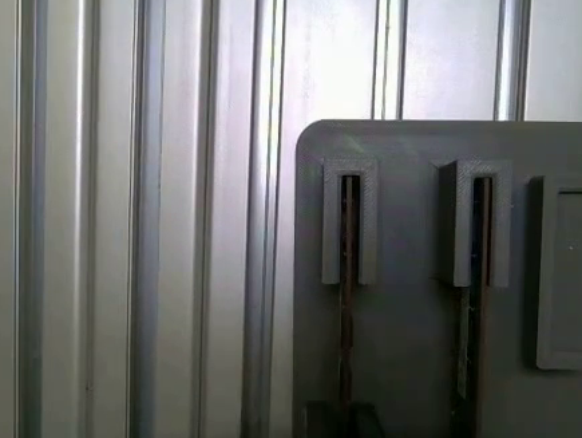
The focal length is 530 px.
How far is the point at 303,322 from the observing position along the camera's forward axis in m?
0.167

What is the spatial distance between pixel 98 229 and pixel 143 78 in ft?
0.170

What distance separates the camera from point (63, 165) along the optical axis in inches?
6.97

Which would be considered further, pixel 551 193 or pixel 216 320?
pixel 216 320

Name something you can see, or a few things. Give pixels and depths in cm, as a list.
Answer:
- grey holder [407,344]: 16.3 cm

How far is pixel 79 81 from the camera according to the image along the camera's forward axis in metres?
0.177

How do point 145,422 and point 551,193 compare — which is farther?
point 145,422

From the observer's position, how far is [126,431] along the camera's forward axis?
17.5cm

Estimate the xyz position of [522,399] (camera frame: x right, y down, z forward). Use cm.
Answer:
(7.3, 5.7, 16.1)

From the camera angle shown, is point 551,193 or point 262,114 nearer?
point 551,193

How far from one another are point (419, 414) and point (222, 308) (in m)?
0.072

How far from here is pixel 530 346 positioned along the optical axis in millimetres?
161

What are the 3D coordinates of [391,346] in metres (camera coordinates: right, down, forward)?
(0.032, 0.040, 0.164)

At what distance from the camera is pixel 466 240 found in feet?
0.469

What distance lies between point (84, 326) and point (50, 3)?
0.107 metres

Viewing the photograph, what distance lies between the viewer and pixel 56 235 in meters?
0.177

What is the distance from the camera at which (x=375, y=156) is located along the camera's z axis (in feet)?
0.539

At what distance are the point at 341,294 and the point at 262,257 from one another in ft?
0.101
